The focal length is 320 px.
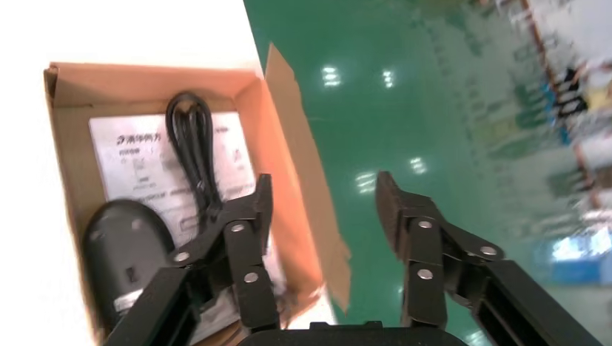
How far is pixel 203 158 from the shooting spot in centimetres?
29.4

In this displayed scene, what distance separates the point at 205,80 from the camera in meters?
0.30

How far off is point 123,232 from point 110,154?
0.07 m

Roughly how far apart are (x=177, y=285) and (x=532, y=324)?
0.09 metres

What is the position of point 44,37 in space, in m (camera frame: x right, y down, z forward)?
(-0.210, -0.109, 0.258)

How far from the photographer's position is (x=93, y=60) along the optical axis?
10.89 inches

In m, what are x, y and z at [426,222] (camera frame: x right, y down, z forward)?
(0.044, 0.018, 0.117)

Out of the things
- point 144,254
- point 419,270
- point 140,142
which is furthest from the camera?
point 140,142

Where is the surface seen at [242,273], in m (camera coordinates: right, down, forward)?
(-0.019, 0.030, 0.094)

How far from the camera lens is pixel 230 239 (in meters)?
0.11

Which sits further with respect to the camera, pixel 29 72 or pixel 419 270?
pixel 29 72

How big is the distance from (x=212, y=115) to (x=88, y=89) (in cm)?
10.9

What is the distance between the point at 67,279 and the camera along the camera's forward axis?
23.1cm

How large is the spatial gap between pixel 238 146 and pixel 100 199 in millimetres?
137

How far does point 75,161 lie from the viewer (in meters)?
0.25

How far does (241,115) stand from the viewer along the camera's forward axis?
0.35 meters

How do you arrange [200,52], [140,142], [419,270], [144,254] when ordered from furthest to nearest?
[200,52] → [140,142] → [144,254] → [419,270]

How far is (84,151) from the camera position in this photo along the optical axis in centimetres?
25.4

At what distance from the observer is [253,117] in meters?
0.34

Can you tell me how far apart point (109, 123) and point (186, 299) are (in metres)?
0.24

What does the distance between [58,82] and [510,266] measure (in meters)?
0.29

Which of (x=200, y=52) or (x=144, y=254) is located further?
(x=200, y=52)
